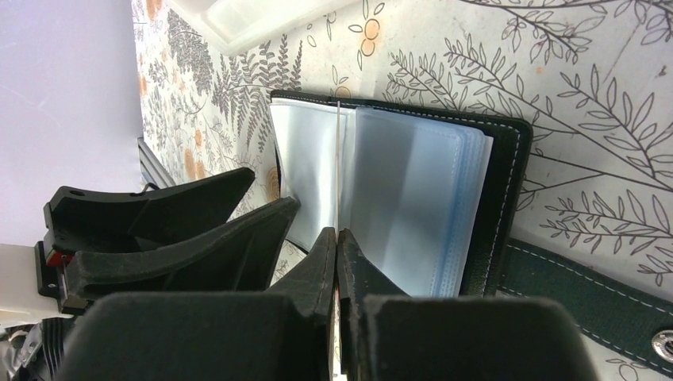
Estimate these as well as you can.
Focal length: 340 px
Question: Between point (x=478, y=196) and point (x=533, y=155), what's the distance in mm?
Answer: The distance is about 22 mm.

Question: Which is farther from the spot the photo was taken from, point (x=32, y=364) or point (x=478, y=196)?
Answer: Point (x=32, y=364), by depth.

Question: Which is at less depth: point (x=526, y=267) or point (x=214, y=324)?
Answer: Point (x=214, y=324), by the look of it.

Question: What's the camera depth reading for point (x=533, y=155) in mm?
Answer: Approximately 113 mm.

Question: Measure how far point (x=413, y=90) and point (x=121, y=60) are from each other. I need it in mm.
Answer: About 612 mm apart.

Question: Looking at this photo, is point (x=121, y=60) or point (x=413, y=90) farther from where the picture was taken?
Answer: The farther one is point (x=121, y=60).

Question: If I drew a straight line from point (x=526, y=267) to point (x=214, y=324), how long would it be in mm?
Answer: The distance is about 119 mm.

